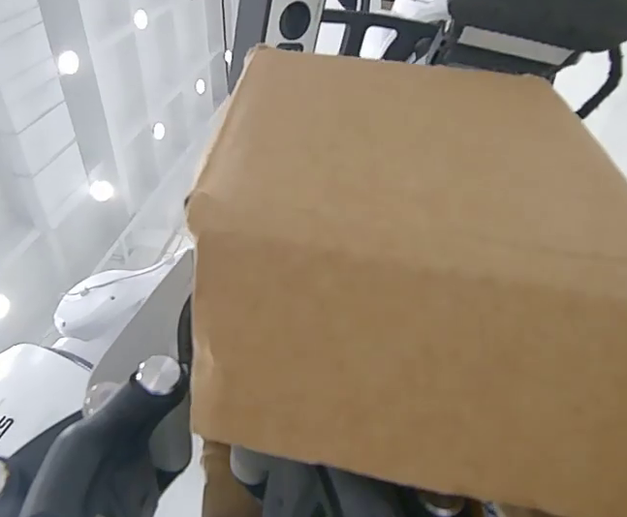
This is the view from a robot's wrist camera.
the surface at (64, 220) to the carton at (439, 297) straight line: 508.2 cm.
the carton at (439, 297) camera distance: 6.8 cm.
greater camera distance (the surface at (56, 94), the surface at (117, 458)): The surface at (56, 94).
